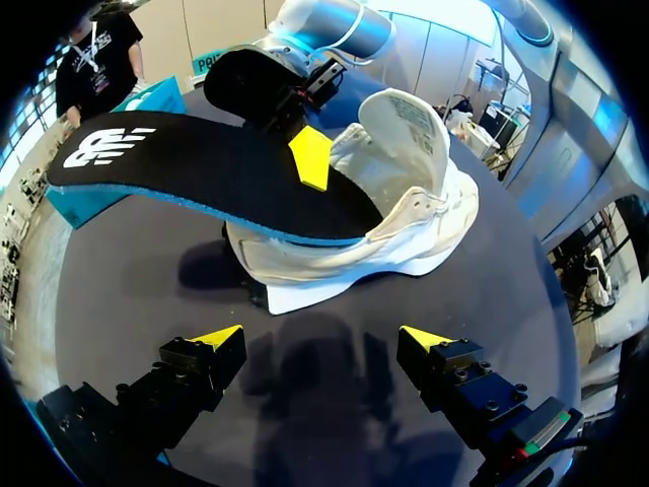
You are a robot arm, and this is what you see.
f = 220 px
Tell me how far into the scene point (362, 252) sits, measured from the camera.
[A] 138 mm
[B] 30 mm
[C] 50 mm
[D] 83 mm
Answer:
A
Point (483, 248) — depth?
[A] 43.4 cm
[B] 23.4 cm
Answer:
B
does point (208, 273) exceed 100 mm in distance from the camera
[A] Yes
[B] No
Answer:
A
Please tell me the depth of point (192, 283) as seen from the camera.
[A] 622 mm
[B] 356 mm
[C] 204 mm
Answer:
C
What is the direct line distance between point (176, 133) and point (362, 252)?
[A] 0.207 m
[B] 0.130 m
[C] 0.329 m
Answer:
B
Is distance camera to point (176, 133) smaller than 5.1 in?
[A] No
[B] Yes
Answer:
B
